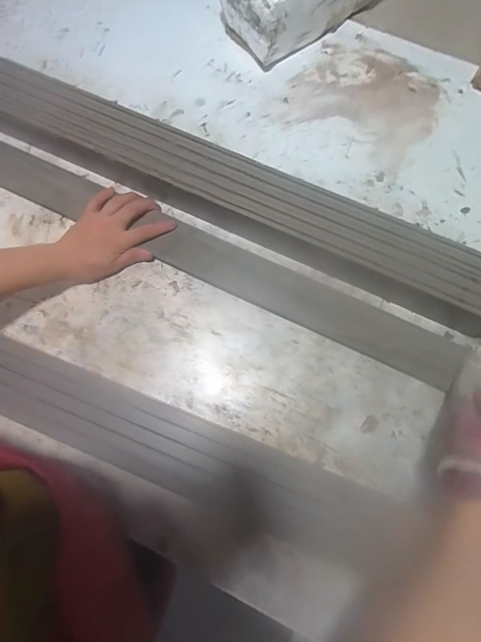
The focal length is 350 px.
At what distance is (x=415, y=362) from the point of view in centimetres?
46.2

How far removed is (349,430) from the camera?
1.463 feet

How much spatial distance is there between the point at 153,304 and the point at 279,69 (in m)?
0.44

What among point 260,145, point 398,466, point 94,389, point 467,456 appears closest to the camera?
point 467,456

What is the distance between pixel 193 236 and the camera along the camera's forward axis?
1.581ft

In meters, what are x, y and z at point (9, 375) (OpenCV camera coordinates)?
(-0.262, 0.062, 0.372)

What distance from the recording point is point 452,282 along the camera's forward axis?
43.0 centimetres

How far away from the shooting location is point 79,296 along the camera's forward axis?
18.01 inches

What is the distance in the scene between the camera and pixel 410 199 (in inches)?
20.72

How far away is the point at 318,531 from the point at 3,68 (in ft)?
2.41

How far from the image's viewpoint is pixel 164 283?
1.545ft

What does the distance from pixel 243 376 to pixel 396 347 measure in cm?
20.0

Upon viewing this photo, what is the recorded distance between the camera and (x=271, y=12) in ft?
1.55

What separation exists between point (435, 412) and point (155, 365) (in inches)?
14.23

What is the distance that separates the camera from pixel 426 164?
1.763 feet

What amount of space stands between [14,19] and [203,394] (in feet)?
2.38

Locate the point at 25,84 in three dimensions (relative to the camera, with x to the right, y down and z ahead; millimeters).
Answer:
(-303, -331, 466)

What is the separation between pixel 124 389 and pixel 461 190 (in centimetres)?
54.6

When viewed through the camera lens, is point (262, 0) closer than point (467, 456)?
No

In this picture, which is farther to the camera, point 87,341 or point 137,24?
point 137,24

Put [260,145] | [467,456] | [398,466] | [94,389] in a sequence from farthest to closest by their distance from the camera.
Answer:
[260,145] > [398,466] > [94,389] > [467,456]

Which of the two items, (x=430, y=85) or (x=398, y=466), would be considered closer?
(x=398, y=466)

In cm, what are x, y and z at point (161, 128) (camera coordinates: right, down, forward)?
(-10.7, -25.6, 45.8)
